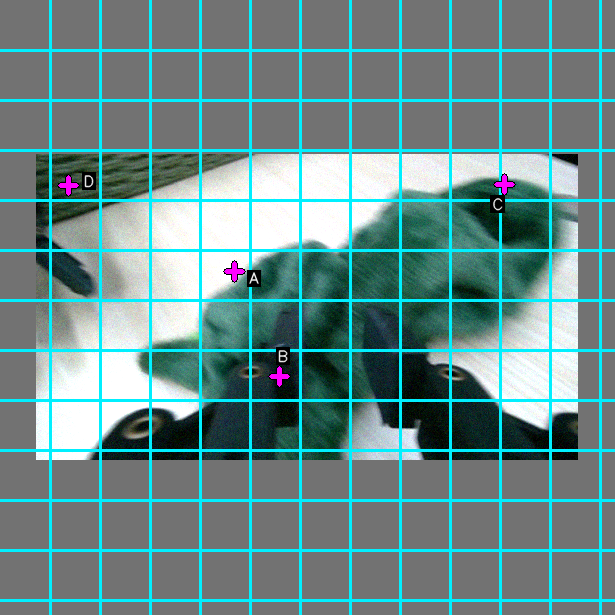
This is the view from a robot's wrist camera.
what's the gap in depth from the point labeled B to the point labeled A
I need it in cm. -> 15.3
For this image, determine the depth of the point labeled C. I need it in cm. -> 19.2
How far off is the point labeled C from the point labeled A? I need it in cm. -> 20.7
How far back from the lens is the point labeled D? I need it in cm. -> 24.9
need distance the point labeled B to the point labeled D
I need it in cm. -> 30.1
